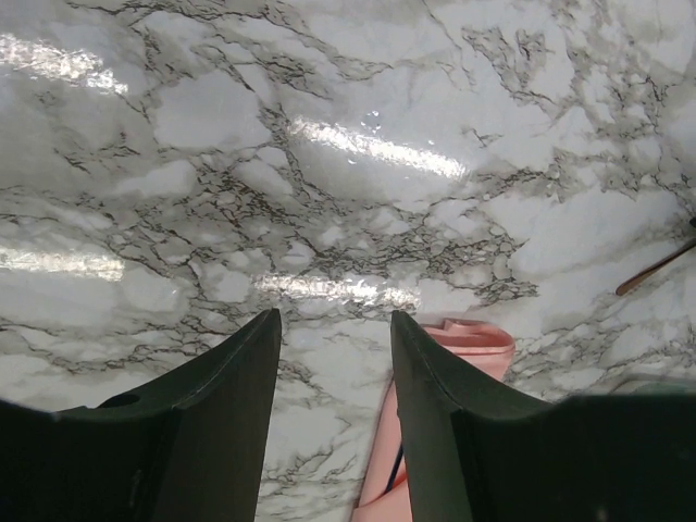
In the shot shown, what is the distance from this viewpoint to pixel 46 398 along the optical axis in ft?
0.787

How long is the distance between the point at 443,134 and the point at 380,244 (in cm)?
8.2

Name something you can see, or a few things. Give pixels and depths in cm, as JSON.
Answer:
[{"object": "case", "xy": [479, 338], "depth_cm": 32.4}]

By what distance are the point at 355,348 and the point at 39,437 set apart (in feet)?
0.907

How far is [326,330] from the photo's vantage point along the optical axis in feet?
0.970

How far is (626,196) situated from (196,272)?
355 mm

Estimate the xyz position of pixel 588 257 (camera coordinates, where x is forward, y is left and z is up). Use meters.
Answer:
(0.374, -0.210, 0.008)

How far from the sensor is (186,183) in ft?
0.746

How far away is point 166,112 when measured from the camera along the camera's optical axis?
0.695 feet

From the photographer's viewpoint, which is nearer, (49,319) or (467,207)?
(49,319)

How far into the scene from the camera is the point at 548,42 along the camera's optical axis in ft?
0.921

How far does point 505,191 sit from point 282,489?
287 millimetres

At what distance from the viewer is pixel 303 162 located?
248 millimetres

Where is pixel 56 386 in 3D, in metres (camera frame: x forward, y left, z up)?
(0.240, 0.168, -0.069)

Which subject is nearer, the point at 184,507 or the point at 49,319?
the point at 184,507

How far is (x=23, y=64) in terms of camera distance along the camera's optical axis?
18.5cm

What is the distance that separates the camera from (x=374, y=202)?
27.4 centimetres

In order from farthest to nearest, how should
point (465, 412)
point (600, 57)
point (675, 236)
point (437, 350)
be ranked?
point (675, 236)
point (600, 57)
point (437, 350)
point (465, 412)
